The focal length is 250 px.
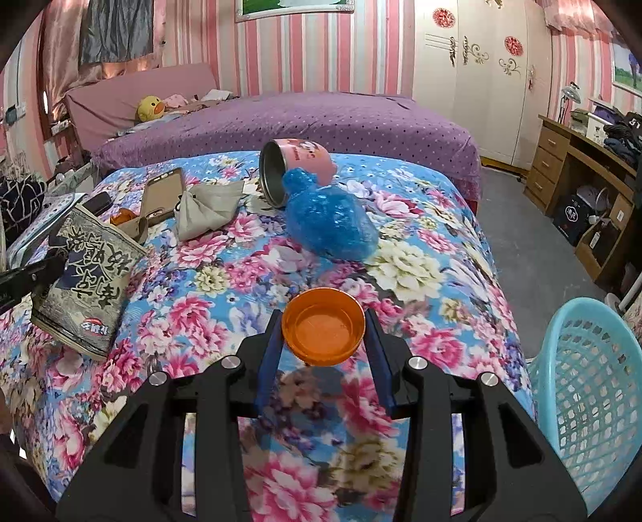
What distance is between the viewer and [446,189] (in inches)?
12.27

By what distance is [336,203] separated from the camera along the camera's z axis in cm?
18.1

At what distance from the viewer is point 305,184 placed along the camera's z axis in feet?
0.669

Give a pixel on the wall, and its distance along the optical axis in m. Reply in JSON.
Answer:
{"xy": [321, 52], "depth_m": 2.050}

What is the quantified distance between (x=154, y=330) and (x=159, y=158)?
1164mm

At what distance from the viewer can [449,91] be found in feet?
5.390

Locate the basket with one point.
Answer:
(594, 386)

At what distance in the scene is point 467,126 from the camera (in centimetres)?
181.0

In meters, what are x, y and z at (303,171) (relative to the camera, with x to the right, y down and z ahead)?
(-0.015, -0.074, 0.210)

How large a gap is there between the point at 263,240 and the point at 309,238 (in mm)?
61

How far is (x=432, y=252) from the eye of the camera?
0.204m

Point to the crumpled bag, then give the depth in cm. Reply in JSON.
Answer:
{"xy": [329, 225], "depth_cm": 18.2}

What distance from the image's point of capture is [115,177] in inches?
16.27

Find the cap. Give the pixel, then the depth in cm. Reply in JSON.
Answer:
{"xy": [323, 326], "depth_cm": 11.9}

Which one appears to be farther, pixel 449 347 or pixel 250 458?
pixel 449 347

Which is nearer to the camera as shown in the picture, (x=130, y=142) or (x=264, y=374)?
(x=264, y=374)

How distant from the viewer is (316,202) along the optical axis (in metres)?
0.182

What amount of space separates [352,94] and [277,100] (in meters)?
0.996

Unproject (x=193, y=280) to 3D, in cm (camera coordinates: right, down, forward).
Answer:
(-11.0, 2.1, 19.5)

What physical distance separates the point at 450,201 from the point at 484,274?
0.129 metres

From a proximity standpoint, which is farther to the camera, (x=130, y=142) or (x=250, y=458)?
(x=130, y=142)

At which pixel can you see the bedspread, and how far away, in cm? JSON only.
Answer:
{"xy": [401, 257], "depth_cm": 20.2}
